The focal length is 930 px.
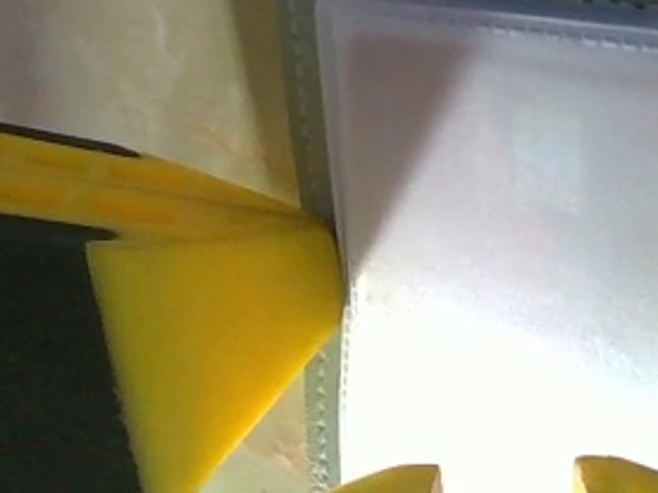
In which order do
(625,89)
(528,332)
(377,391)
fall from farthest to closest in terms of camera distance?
1. (377,391)
2. (528,332)
3. (625,89)

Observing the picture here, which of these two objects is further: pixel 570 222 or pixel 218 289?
pixel 218 289

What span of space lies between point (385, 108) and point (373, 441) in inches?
2.06

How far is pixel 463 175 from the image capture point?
0.103m

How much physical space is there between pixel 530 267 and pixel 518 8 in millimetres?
28

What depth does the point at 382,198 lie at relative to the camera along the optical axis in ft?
0.377

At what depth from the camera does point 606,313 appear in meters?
0.096

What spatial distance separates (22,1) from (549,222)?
129mm

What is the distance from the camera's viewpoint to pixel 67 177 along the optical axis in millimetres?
130

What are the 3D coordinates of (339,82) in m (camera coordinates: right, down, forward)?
(0.001, -0.020, 0.113)

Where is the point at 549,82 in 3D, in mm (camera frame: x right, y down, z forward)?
(22, -17, 91)

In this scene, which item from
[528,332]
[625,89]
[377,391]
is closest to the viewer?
[625,89]

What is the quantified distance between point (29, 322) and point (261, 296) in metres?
0.028

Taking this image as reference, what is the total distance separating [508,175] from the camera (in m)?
0.099

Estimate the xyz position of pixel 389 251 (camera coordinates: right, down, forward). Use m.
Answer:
(0.008, 0.000, 0.118)

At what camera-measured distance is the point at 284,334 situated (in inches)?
4.95

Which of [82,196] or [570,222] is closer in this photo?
[570,222]

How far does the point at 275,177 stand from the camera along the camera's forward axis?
148 millimetres

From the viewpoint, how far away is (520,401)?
0.111 m

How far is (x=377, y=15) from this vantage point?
0.345 feet
